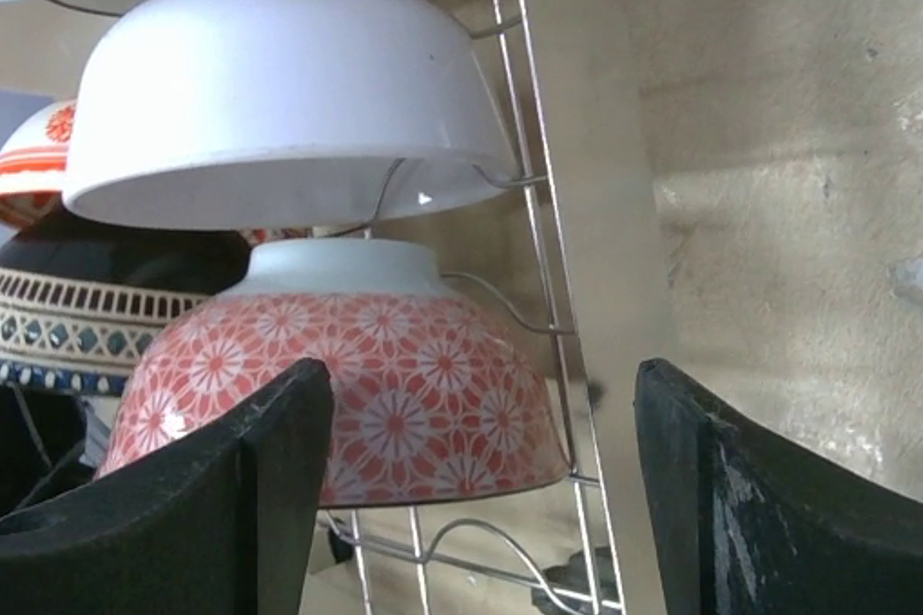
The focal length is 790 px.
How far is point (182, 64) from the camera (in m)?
0.16
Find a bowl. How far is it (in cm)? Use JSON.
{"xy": [287, 80], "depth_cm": 16.3}
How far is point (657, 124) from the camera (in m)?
0.22
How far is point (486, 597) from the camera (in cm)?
32.2
